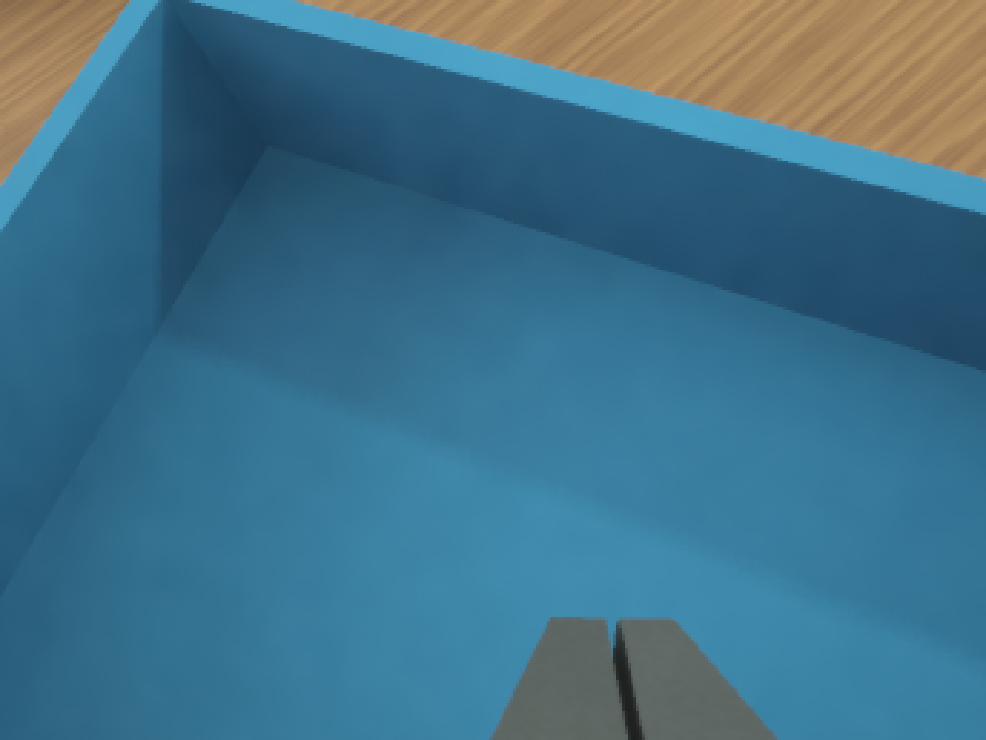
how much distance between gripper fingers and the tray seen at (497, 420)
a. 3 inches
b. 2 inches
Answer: b.
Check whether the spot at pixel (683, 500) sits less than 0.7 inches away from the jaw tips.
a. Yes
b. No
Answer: b.
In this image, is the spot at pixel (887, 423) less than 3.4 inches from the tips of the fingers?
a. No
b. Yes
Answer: b.
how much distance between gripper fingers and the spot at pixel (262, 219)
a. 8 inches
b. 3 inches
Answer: b.
